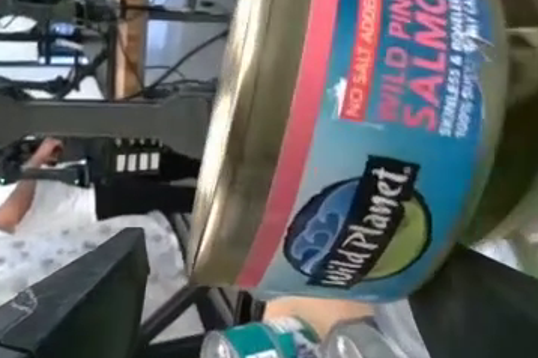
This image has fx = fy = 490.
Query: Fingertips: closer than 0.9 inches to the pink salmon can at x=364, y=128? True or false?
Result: False
